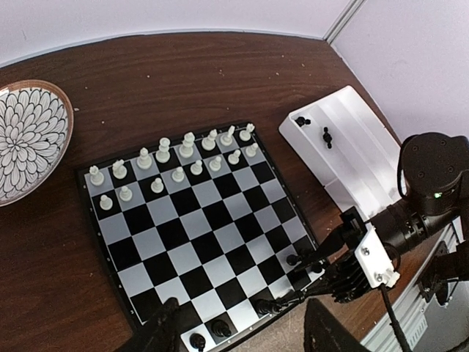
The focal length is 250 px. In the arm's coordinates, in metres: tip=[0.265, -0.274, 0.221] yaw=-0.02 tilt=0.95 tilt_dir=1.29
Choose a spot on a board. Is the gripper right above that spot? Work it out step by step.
Board: pixel (207, 242)
Spot straight below the gripper: (185, 303)
Offset right in the picture ~ 0.022 m
Offset up in the picture ~ 0.076 m
Picture right, in the arm's axes = (cos(yaw), sin(yaw)) = (cos(-0.02), sin(-0.02)) = (1.000, -0.020)
Picture up, in the arm's axes = (-sin(yaw), cos(yaw)) = (0.020, 1.000)
Move = offset right * picture right + offset up * picture up = 0.022 * (1.000, -0.020) + 0.076 * (0.020, 1.000) = (0.024, 0.076) m
Goal = tip + move = (0.265, -0.274) + (0.024, 0.076) = (0.289, -0.198) m
Distance to move = sqrt(0.024**2 + 0.076**2) = 0.080 m
Lined up (within 0.02 m)? 0.080 >= 0.02, so no
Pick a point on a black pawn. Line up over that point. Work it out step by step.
Black pawn: pixel (220, 328)
Spot straight below the gripper: (185, 303)
Offset right in the picture ~ 0.043 m
Offset up in the picture ~ -0.027 m
Picture right, in the arm's axes = (cos(yaw), sin(yaw)) = (cos(-0.02), sin(-0.02)) = (1.000, -0.020)
Picture up, in the arm's axes = (-sin(yaw), cos(yaw)) = (0.020, 1.000)
Move = offset right * picture right + offset up * picture up = 0.043 * (1.000, -0.020) + (-0.027) * (0.020, 1.000) = (0.042, -0.028) m
Goal = tip + move = (0.265, -0.274) + (0.042, -0.028) = (0.307, -0.302) m
Distance to move = sqrt(0.042**2 + (-0.028)**2) = 0.050 m
Already lined up (within 0.02 m)? 0.050 >= 0.02, so no
